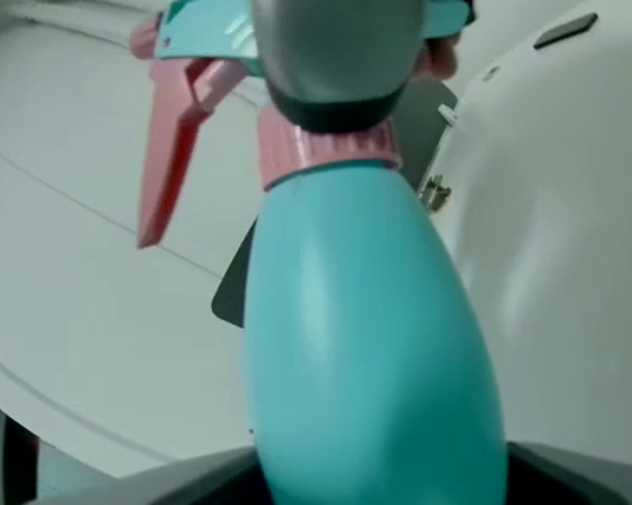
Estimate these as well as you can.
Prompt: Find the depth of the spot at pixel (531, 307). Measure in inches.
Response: 6.3 inches

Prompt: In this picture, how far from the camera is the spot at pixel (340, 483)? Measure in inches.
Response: 1.4 inches

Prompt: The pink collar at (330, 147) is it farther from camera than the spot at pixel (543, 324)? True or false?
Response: false

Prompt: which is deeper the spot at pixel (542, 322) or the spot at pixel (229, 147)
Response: the spot at pixel (229, 147)

